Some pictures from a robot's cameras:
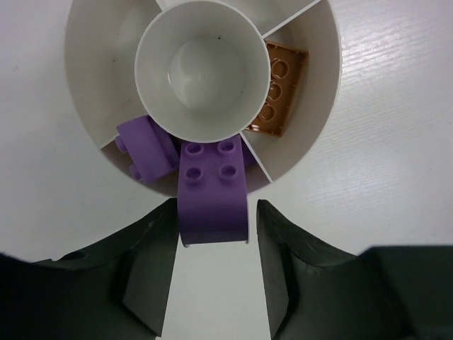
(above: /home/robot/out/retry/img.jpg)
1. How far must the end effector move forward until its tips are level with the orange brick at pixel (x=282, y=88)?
8.5 cm.
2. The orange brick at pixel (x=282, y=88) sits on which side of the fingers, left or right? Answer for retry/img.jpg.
Right.
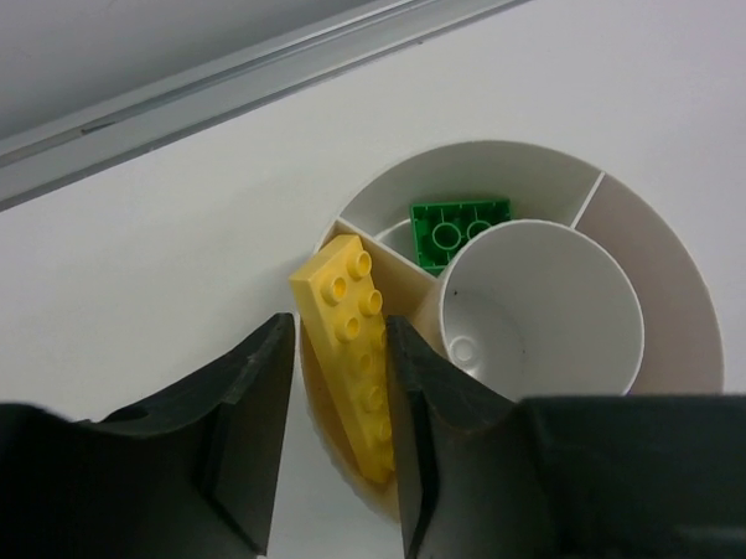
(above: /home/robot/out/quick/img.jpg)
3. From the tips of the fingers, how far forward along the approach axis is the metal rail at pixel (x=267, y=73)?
21.6 cm.
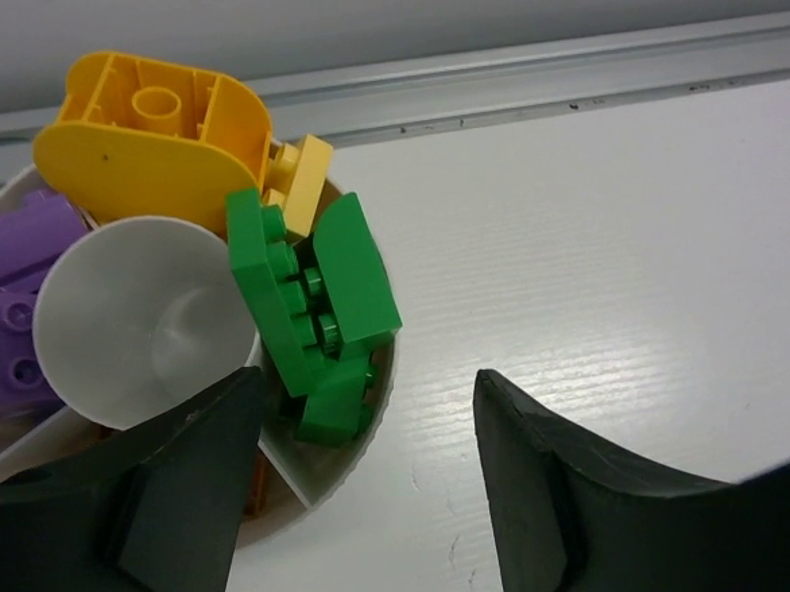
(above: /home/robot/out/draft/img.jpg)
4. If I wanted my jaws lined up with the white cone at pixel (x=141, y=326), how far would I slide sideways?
Left: 7.2 cm.
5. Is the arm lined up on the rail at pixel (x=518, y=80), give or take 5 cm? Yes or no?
No.
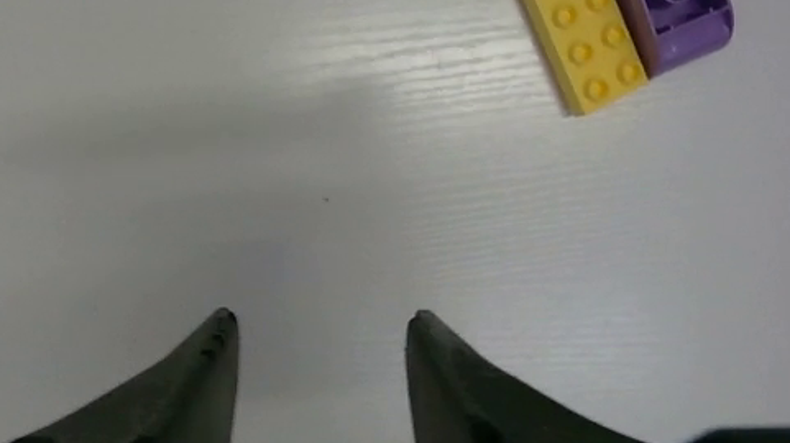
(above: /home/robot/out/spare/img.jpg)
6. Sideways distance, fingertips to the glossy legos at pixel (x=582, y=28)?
Right: 10.4 cm.
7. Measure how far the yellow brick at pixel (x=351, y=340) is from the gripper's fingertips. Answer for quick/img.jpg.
1.0 cm.
